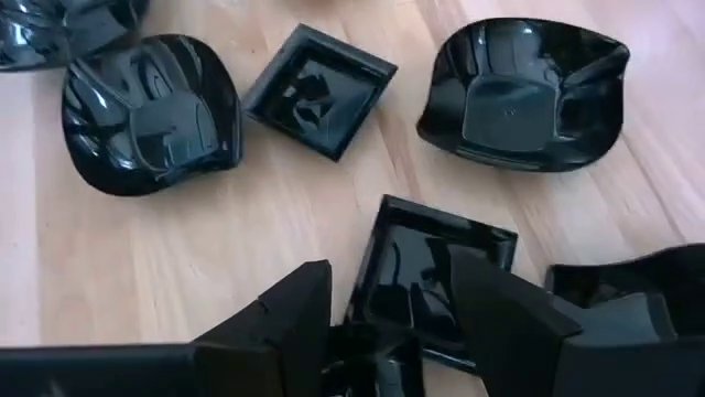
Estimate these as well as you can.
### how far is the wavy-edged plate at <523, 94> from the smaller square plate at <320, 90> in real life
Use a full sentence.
Going straight from the smaller square plate at <320, 90> to the wavy-edged plate at <523, 94> covers 10 cm.

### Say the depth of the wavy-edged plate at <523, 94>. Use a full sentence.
The range from the camera to the wavy-edged plate at <523, 94> is 16 cm.

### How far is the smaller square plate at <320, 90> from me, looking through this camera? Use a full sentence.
In this image, the depth of the smaller square plate at <320, 90> is roughly 19 cm.

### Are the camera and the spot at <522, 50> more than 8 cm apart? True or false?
true

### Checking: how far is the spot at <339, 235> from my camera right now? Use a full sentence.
The estimated depth of the spot at <339, 235> from the camera is 17 cm.

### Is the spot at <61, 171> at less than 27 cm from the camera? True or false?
true

